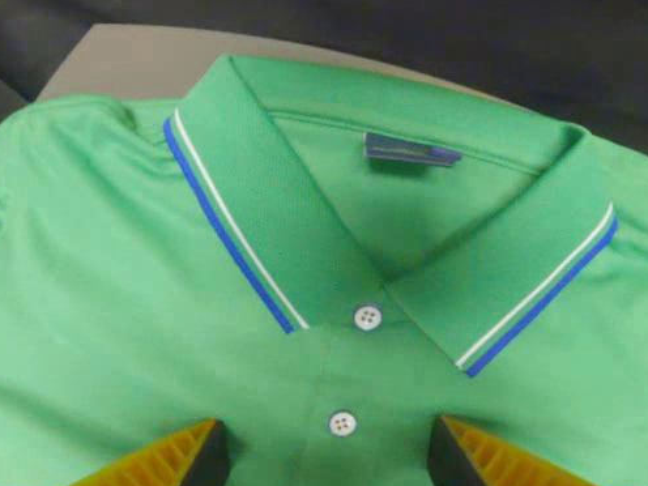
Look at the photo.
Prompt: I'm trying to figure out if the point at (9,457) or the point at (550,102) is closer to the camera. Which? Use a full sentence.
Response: In the comparison between the point at (9,457) and the point at (550,102), the closer to the camera is the point at (9,457).

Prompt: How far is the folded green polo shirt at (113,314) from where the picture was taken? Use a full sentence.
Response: The range from the camera to the folded green polo shirt at (113,314) is 12.2 centimeters.

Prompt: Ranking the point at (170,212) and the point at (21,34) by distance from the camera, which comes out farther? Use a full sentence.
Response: Between the point at (170,212) and the point at (21,34), the object deeper in the scene is the point at (21,34).

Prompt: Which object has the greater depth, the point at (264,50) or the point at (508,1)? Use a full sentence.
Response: Ranking the point at (264,50) and the point at (508,1) by depth, the farther comes out as the point at (508,1).

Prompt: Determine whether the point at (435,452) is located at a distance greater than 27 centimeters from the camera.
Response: no

